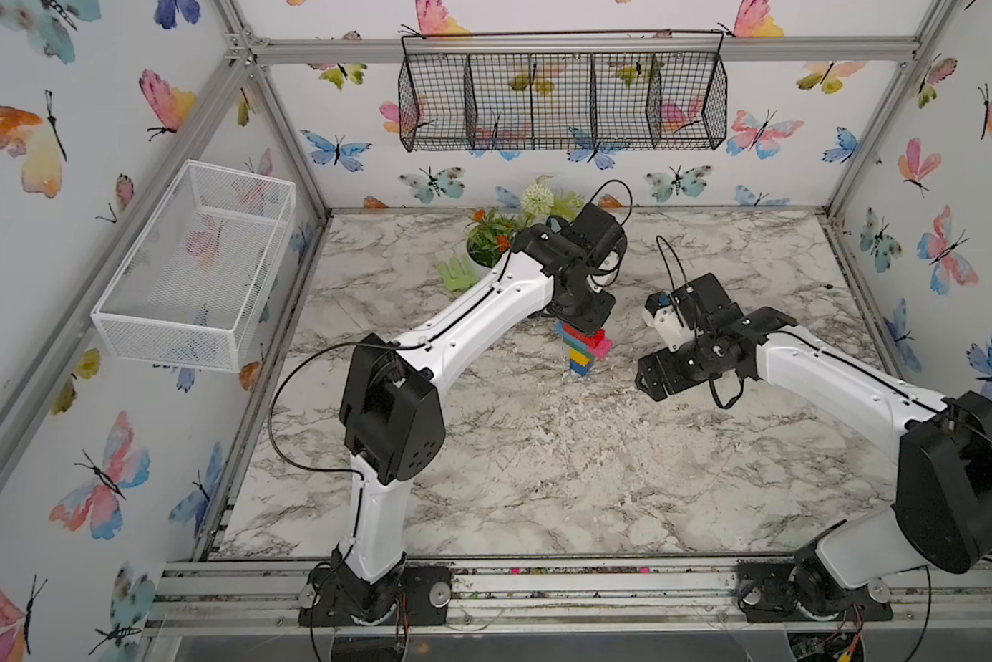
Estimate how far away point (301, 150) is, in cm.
113.0
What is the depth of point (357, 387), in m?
0.512
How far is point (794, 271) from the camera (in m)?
1.128
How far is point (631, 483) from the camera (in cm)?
85.4
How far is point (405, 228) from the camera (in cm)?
120.8
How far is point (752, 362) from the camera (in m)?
0.619
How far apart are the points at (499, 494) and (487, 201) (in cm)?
65.5
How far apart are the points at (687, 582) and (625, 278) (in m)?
0.550
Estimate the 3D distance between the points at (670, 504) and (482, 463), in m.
0.305
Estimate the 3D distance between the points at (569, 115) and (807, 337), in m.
0.617
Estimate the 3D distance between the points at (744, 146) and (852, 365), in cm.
71.2
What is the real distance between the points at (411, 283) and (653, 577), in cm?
68.4
